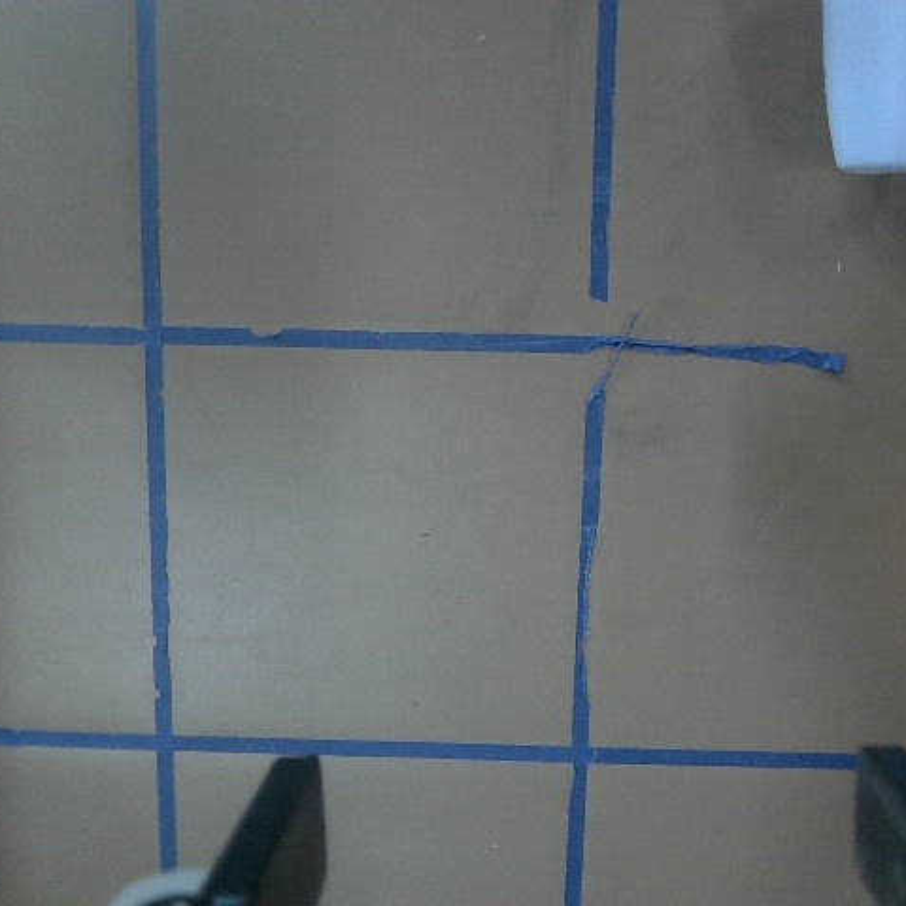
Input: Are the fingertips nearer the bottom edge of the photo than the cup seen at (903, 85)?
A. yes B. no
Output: A.
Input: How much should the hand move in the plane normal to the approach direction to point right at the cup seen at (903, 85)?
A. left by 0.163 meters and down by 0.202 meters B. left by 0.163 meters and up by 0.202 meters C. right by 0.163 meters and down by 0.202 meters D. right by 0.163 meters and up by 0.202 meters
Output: D.
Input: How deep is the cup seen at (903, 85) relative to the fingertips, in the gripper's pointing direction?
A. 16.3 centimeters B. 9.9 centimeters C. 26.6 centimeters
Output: C.
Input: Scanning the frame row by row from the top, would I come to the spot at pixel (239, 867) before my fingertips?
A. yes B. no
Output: B.
